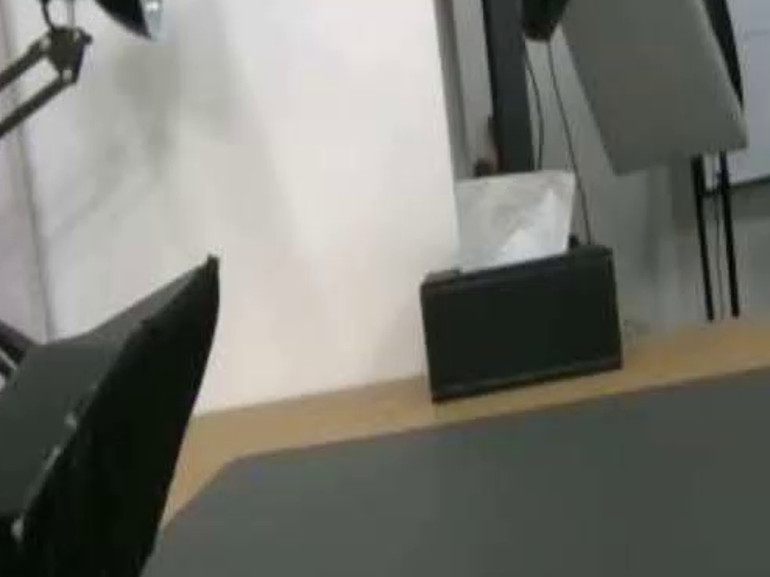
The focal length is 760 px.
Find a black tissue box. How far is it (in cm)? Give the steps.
Pixel: (521, 325)
Edges: (426, 340), (616, 305)
Size in pixels = √((616 − 426)² + (340 − 305)²) = 193 px
Real size ≈ 19.4 cm
Distance = focal length × real size / size in pixels = 760 × 19.4 / 193 = 76.4 cm
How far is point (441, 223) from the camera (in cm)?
93.3
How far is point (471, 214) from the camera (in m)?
0.817
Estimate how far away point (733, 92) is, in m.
1.859
